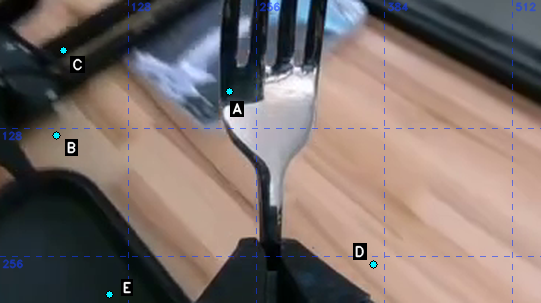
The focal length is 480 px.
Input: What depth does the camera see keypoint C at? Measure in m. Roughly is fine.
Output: 0.51 m
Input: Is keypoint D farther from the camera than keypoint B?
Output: No
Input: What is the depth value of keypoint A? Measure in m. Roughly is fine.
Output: 0.11 m
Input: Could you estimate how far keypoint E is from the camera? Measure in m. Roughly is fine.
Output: 0.36 m
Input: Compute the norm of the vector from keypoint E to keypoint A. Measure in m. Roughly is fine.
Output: 0.30 m
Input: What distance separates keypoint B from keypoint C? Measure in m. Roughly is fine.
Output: 0.11 m
